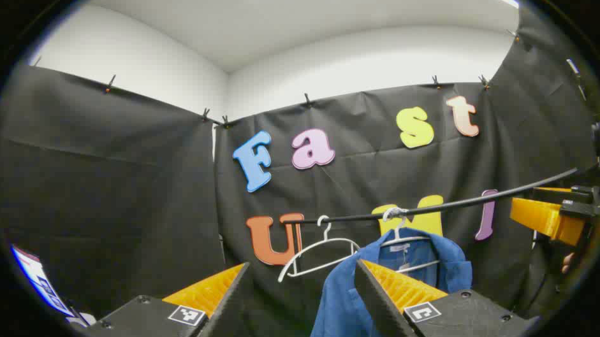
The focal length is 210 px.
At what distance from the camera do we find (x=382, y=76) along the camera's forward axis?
149.6cm

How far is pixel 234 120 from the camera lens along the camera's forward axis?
1236 mm

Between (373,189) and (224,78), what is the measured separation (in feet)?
8.099

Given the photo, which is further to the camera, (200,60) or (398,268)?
(200,60)

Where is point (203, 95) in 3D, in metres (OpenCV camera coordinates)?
(-1.069, -0.919, 1.942)

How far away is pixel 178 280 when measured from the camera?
25.53 inches

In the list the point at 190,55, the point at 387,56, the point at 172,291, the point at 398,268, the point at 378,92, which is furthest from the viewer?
the point at 190,55

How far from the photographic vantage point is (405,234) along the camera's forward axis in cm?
40.8

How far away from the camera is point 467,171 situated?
2.416 feet

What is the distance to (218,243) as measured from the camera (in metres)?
0.925

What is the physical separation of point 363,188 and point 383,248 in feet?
1.597

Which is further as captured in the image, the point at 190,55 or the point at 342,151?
the point at 190,55

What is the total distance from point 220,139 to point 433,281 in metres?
1.286

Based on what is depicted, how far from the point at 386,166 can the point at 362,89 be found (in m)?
0.547

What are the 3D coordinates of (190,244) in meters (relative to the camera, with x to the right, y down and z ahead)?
(-0.518, 0.398, 0.796)

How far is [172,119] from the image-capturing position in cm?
97.0

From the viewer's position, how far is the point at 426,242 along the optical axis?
386mm

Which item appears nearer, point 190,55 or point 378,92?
point 378,92

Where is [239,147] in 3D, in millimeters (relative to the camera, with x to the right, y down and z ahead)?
(-350, -140, 1138)

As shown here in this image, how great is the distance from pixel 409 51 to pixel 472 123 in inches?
50.05

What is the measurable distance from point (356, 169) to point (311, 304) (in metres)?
0.779

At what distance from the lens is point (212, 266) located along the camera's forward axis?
2.723 feet

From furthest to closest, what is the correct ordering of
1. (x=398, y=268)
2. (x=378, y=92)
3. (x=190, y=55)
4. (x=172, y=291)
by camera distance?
(x=190, y=55)
(x=378, y=92)
(x=172, y=291)
(x=398, y=268)
